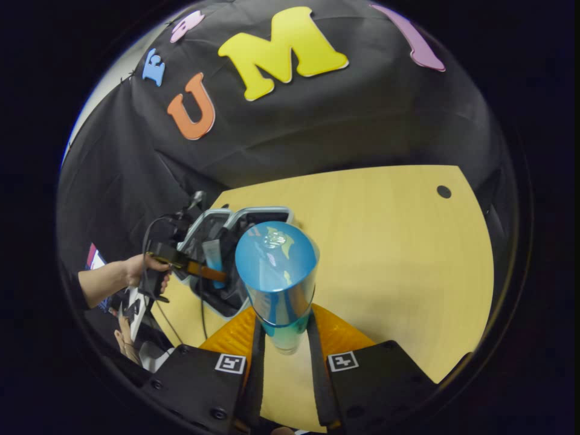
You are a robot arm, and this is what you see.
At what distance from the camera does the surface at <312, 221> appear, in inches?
20.7
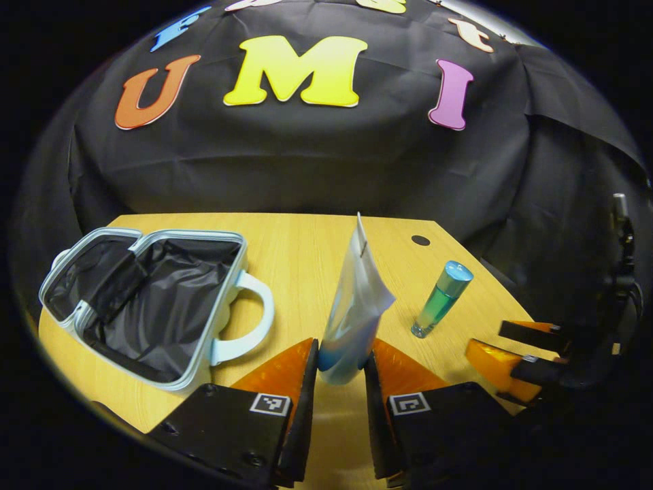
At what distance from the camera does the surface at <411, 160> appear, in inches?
22.8
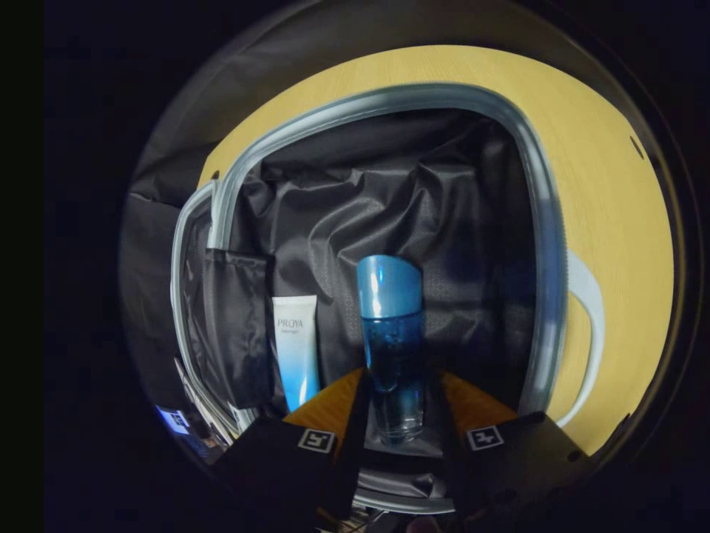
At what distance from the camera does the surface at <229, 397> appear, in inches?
6.3
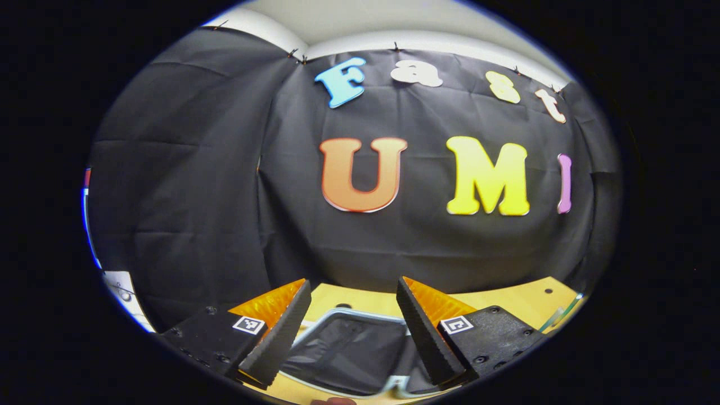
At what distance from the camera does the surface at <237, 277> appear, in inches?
20.9
